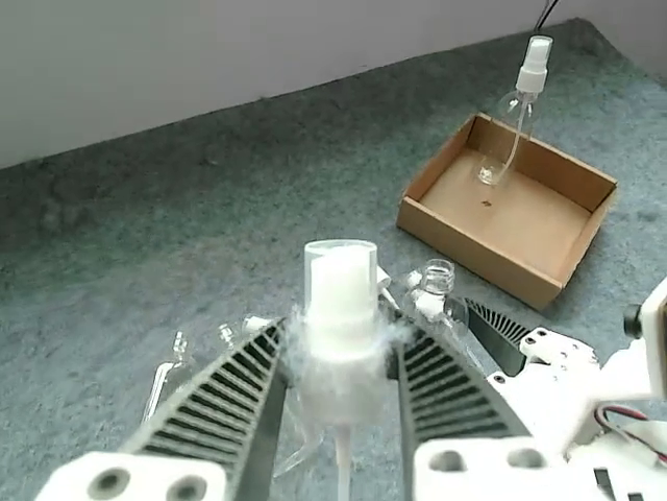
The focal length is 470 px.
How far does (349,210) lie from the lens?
46.2 cm

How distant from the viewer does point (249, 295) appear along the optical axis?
1.321 feet

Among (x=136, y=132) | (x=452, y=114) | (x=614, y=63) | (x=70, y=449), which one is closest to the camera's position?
(x=70, y=449)

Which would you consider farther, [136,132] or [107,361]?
[136,132]

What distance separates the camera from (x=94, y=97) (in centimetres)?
45.7

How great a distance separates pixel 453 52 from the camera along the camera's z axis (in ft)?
2.026

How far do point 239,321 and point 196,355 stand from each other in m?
0.042

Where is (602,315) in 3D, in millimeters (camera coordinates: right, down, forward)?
(234, 58, 409)

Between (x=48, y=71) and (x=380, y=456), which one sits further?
(x=48, y=71)

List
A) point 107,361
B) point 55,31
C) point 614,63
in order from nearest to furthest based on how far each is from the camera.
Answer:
point 107,361
point 55,31
point 614,63

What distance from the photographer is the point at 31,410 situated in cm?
34.0

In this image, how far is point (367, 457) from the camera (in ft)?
1.099

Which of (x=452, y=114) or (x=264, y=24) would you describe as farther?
(x=452, y=114)

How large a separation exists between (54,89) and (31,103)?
0.025 meters

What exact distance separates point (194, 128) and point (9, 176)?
7.24 inches

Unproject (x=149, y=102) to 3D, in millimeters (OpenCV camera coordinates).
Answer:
(-189, -151, 487)

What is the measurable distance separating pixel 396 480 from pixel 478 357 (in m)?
0.115

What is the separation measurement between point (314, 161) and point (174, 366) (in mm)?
248

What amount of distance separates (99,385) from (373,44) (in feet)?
1.508

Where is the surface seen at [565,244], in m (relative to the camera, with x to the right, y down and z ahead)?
(0.221, -0.004, 0.449)

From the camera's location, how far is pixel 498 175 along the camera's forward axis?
48.3cm

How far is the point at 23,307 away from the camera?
386mm

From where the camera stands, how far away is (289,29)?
495 mm
